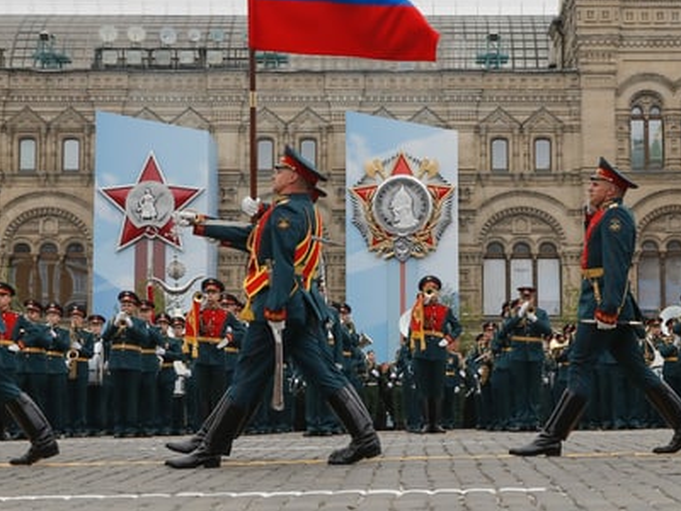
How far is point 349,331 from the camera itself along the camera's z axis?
20.9 metres

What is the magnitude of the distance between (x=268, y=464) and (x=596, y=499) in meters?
3.88

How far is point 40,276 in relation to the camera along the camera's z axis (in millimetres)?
44873

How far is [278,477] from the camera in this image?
32.0ft

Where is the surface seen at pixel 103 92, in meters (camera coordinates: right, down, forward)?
(-7.05, -4.83, 44.75)

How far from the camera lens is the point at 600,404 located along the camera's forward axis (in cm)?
2144

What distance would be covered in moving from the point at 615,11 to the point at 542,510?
38.1 meters

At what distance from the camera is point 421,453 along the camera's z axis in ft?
40.8

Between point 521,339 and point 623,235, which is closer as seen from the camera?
point 623,235

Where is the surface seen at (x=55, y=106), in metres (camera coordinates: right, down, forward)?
(-8.51, -4.45, 45.01)

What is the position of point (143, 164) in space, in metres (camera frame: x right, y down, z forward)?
(-5.51, -2.55, 42.27)

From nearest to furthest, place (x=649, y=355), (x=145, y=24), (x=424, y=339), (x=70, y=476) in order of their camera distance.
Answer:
(x=70, y=476) → (x=424, y=339) → (x=649, y=355) → (x=145, y=24)

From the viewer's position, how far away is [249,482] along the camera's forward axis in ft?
30.5

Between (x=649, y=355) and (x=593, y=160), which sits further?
(x=593, y=160)

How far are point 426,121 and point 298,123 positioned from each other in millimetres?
3789

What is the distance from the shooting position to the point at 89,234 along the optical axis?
44558 mm

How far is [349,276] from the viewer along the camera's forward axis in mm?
41811

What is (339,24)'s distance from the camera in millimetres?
13645

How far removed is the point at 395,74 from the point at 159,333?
83.6ft

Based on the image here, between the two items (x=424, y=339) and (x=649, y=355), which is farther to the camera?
(x=649, y=355)

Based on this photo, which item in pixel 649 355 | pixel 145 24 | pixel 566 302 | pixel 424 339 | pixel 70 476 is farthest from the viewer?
pixel 145 24

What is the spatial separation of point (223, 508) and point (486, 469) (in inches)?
121

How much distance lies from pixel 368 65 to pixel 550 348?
77.4ft
